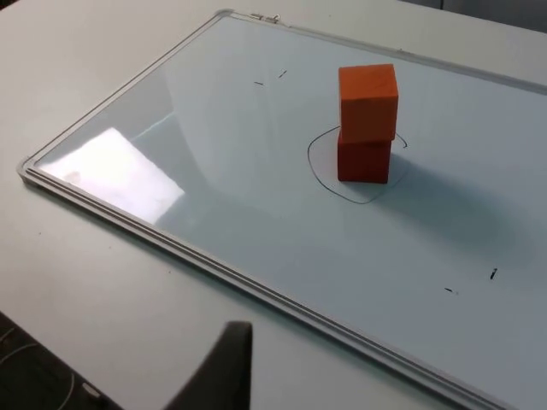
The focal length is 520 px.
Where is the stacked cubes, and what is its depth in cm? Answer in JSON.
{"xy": [368, 125], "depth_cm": 47.0}
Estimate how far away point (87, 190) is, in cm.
55.9
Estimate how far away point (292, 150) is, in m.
0.566
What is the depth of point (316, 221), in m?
0.498
